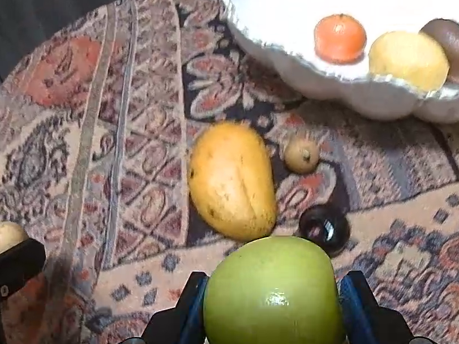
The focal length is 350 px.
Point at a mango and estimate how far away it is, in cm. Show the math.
Location: (232, 181)
Opposite edges: (189, 188), (273, 175)
Size in pixels = √((273 − 189)² + (188 − 175)²) = 85 px
Actual size ≈ 4.9 cm
Depth = focal length × actual size ÷ size in pixels = 350 × 4.9 ÷ 85 = 20.2 cm
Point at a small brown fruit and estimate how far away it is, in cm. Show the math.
Location: (301, 154)
Opposite edges: (284, 146), (318, 163)
Size in pixels = √((318 − 284)² + (163 − 146)²) = 38 px
Actual size ≈ 2.4 cm
Depth = focal length × actual size ÷ size in pixels = 350 × 2.4 ÷ 38 = 22.1 cm
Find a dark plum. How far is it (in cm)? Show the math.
Location: (324, 230)
Opposite edges: (303, 212), (348, 241)
Size in pixels = √((348 − 303)² + (241 − 212)²) = 54 px
Actual size ≈ 2.9 cm
Depth = focal length × actual size ÷ size in pixels = 350 × 2.9 ÷ 54 = 18.8 cm
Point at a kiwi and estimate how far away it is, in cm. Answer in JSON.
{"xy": [454, 49], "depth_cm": 23.8}
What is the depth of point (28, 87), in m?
0.303
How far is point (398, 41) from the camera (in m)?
0.223
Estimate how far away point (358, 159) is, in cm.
23.4
